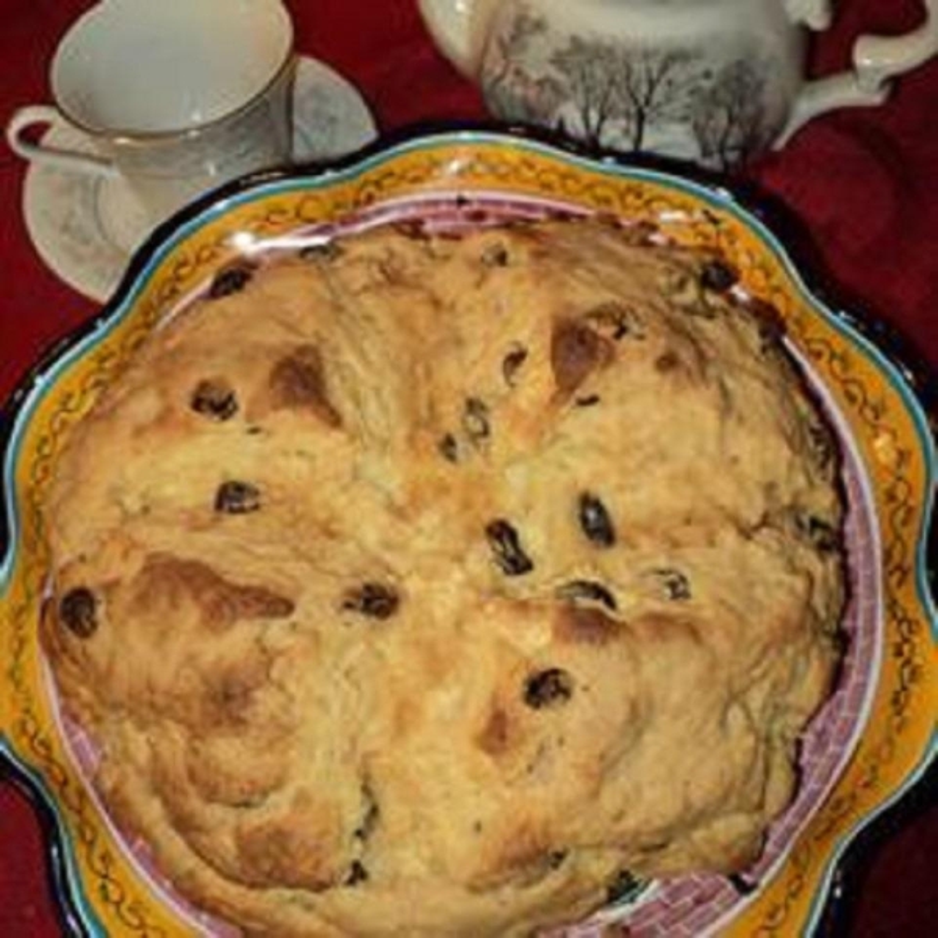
The span of the white saucer at (x=114, y=214) along its longest direction is 140mm.
